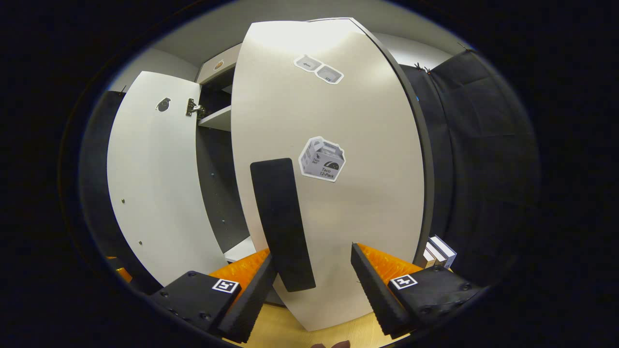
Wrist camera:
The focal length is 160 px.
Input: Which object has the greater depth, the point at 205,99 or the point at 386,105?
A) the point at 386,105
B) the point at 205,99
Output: B
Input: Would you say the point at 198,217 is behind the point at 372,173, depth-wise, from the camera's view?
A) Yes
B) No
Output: A
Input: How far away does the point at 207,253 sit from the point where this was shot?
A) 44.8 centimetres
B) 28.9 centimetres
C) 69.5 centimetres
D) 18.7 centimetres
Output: B
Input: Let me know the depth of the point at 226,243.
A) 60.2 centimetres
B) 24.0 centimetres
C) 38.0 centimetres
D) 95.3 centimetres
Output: C
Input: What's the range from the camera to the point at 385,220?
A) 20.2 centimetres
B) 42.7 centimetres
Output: A
